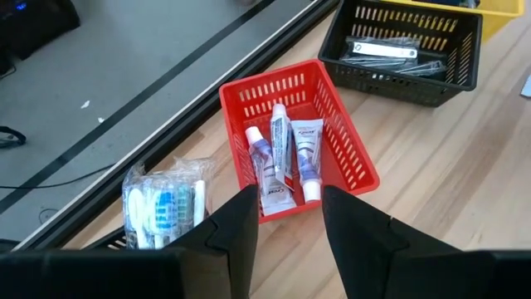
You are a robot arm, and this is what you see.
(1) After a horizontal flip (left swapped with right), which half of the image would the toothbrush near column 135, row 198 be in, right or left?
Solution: right
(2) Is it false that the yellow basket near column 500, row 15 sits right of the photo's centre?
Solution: no
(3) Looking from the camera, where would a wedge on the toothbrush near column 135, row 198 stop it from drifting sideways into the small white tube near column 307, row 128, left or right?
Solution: right
